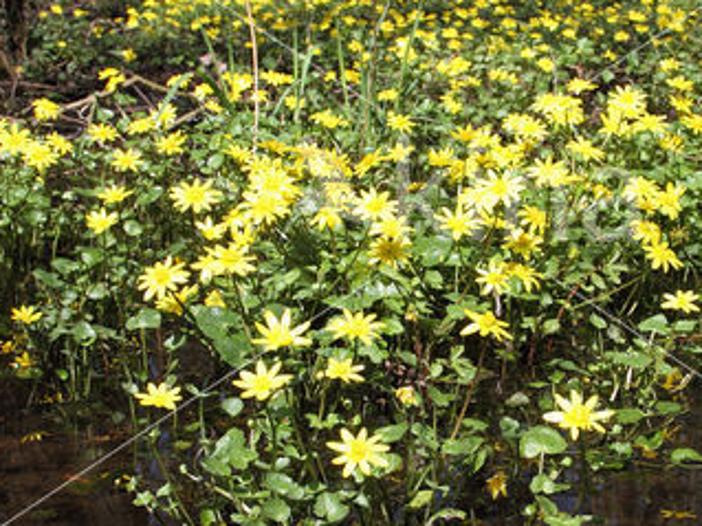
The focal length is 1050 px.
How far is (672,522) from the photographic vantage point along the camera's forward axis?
1.83 m

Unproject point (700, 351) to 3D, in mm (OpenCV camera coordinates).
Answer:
(830, 211, 2439)

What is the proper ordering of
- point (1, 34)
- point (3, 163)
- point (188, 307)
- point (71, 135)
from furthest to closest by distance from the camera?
point (1, 34) → point (71, 135) → point (3, 163) → point (188, 307)

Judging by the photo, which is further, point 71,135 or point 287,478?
point 71,135

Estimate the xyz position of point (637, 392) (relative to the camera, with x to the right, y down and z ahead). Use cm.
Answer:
(62, 28, 227)

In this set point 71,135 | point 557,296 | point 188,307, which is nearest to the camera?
point 188,307

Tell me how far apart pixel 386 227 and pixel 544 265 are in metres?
0.51

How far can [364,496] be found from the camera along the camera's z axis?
1.75m

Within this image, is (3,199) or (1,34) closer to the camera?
(3,199)

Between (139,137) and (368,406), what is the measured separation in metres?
2.02

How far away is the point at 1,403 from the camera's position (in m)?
2.46

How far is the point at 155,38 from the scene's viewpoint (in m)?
5.92

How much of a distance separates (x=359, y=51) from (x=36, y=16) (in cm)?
293

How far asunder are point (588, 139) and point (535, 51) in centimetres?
155

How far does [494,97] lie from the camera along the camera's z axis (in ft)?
13.6

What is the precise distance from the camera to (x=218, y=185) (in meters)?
2.87

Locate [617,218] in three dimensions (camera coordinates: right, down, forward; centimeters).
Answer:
(67, -11, 258)

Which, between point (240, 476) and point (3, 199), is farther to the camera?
point (3, 199)

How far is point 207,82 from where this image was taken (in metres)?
4.21

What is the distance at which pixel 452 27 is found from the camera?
18.3ft

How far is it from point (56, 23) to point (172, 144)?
12.1ft

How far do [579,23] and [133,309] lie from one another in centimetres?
366

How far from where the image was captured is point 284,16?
6.08m
